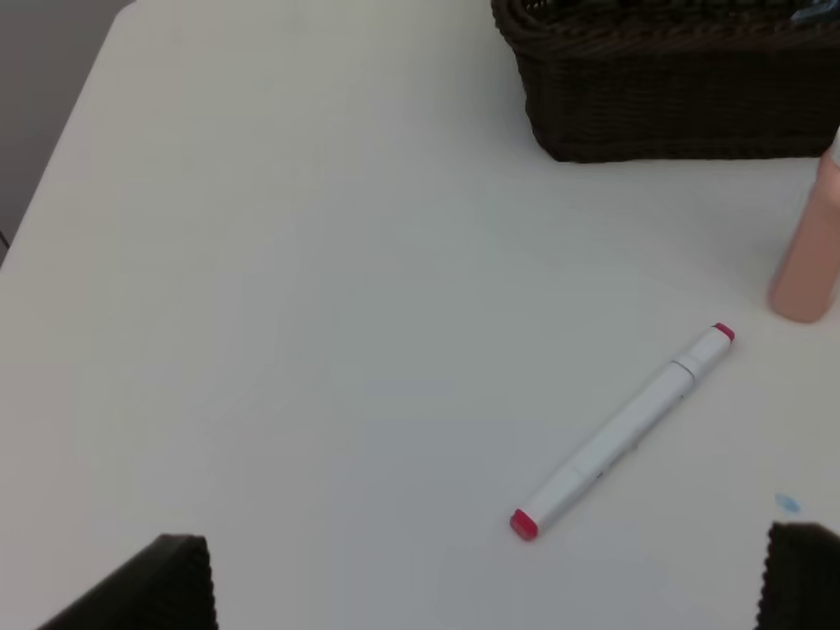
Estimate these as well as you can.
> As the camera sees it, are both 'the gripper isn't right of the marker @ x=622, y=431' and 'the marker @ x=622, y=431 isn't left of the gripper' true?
yes
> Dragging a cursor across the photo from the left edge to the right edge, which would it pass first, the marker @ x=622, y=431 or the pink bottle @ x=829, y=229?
the marker
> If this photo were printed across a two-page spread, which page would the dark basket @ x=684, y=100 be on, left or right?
right
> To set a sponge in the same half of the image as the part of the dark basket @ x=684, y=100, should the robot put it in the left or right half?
right
